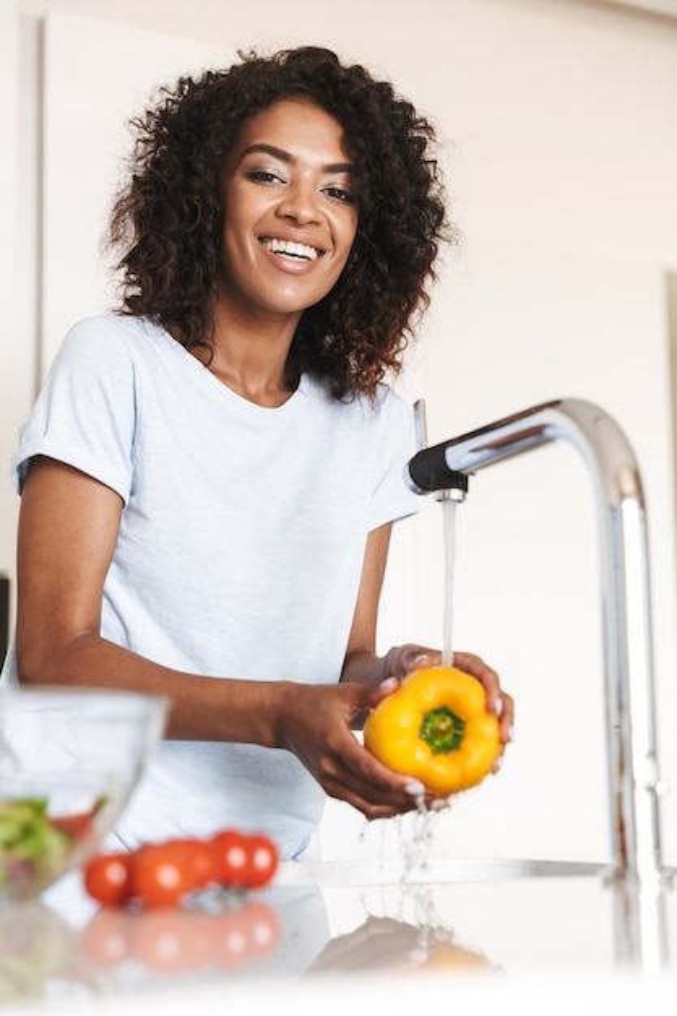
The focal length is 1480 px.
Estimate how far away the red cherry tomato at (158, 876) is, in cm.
90.3
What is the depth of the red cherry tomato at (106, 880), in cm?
91.3
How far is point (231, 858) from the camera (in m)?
0.97
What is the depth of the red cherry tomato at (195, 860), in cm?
93.7
